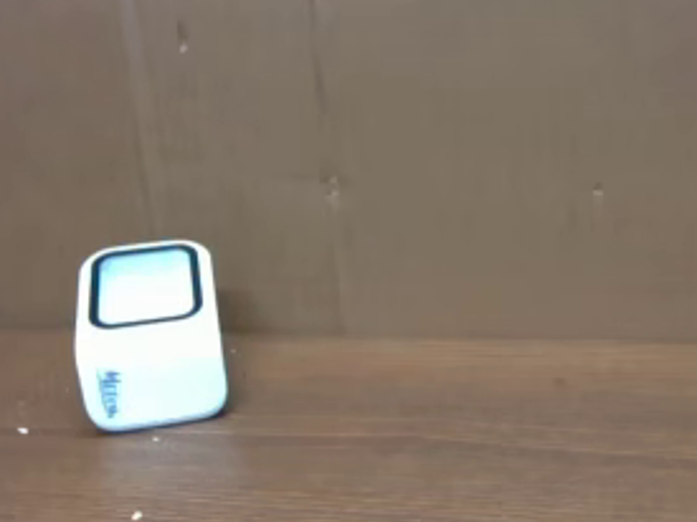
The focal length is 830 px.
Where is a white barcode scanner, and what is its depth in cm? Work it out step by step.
Position in the image: (153, 381)
Edges: (74, 344), (220, 326)
Span in pixels = sqrt((220 - 74)^2 + (344 - 326)^2) = 147 px
Real span: about 8.9 cm
Distance = focal length * real span / span in pixels = 830 * 8.9 / 147 = 50.3 cm
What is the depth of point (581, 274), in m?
0.60
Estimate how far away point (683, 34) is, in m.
0.52
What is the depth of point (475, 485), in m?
0.45
